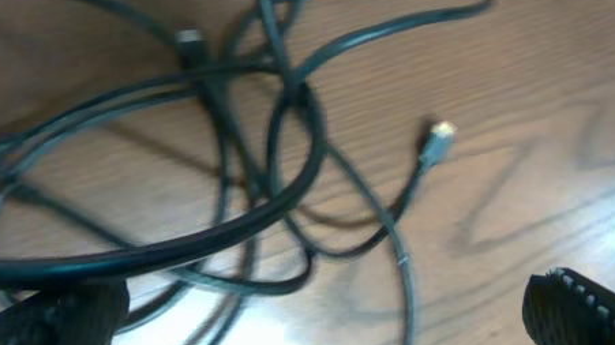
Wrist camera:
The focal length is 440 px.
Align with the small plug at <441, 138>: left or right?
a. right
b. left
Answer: a
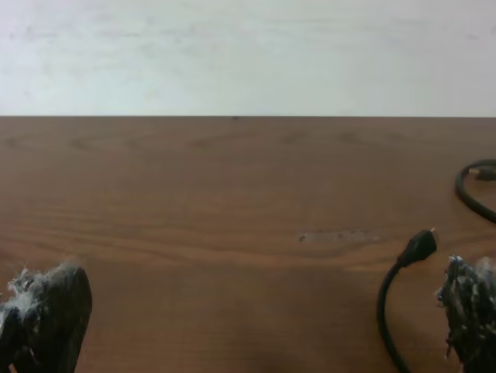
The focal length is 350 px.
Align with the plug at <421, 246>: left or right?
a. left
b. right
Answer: b
